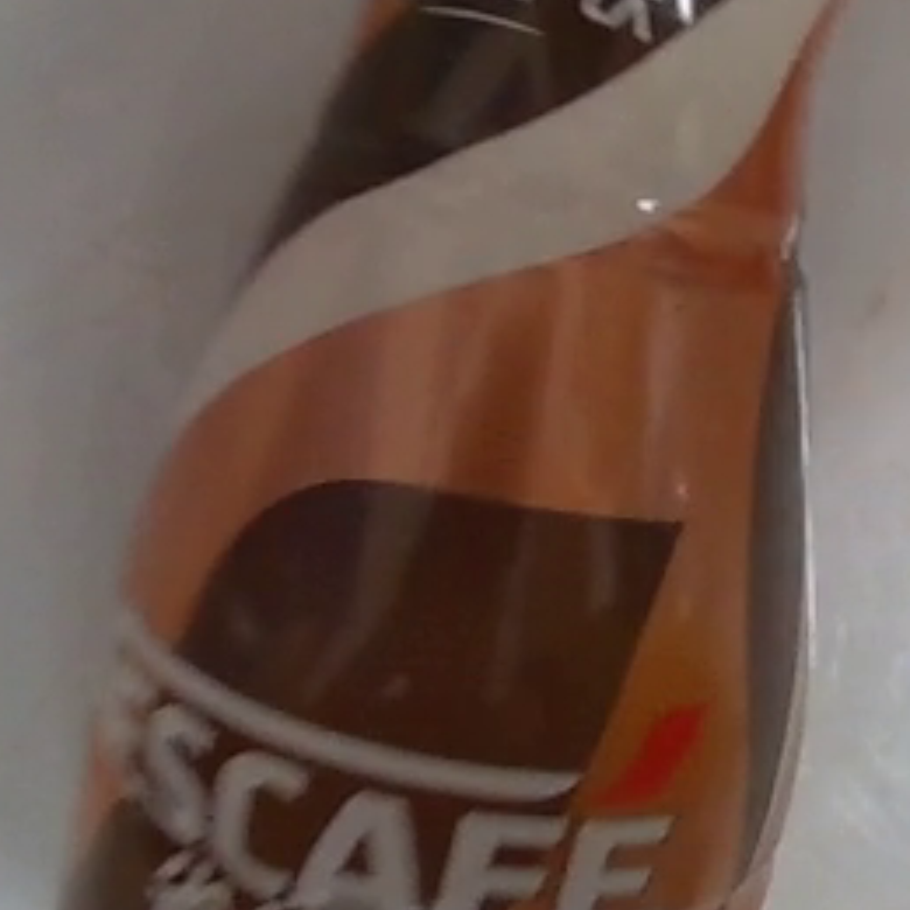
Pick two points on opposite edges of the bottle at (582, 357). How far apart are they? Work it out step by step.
Physical size ≈ 4.1 cm
Endpoints: (241, 295), (799, 398)
Size in pixels = √((799 - 241)² + (398 - 295)²) = 567 px
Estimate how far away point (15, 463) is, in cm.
15.0
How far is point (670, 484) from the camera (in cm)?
9.1
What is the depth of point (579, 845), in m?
0.091
